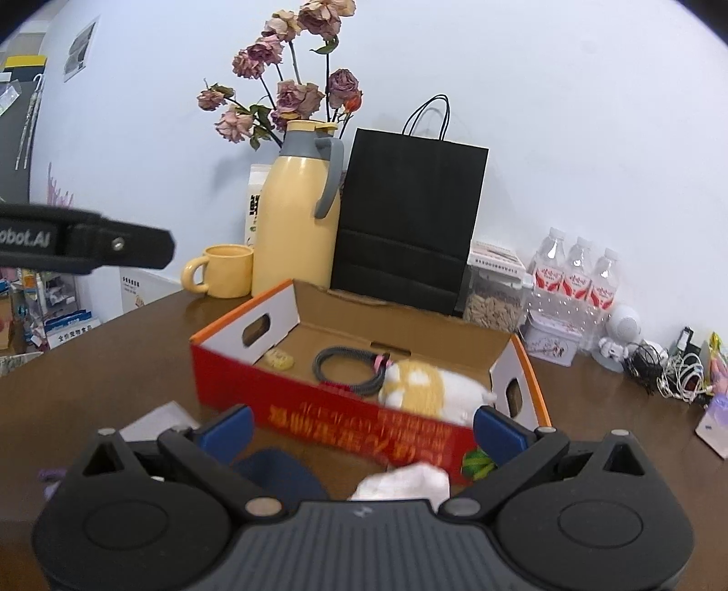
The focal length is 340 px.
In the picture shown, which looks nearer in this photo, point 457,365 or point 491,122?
point 457,365

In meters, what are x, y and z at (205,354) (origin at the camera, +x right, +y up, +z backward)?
(-0.141, -0.023, -0.277)

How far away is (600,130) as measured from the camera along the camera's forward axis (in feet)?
1.538

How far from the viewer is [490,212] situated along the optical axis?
62.1cm

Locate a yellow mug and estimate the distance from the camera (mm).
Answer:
(223,271), 537 mm

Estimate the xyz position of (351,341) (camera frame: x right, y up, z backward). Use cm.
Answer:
(-1.9, -1.9, -48.6)

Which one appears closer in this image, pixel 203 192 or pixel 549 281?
pixel 549 281

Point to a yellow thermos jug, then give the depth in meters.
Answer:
[298, 218], 0.493 meters

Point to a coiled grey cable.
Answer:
(346,366)

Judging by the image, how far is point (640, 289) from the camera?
1.788 feet

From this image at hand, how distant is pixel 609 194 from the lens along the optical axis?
51.2 cm

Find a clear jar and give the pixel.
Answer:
(494,300)

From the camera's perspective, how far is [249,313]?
376mm

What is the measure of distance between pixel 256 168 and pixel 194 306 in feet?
0.976

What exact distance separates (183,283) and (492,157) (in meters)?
0.622

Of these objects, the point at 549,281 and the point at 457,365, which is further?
the point at 549,281

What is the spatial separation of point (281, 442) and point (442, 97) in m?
0.678

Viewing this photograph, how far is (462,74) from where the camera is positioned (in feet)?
1.738

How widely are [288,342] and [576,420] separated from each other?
415 mm

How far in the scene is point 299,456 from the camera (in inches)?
10.90

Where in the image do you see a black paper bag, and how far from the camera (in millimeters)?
(410, 218), 578 millimeters

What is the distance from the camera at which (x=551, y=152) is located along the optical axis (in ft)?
1.743
